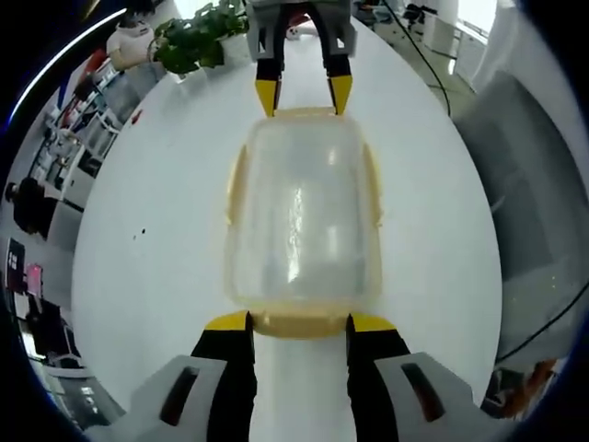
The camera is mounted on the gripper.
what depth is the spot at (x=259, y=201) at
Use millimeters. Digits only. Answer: 208
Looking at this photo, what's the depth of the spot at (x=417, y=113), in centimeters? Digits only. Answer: 26.8
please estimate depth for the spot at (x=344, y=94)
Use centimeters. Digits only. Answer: 15.7
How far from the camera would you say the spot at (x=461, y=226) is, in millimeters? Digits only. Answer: 192
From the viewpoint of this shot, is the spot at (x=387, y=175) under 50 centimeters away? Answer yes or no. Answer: Yes.
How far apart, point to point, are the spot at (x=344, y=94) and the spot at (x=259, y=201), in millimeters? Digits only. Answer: 143
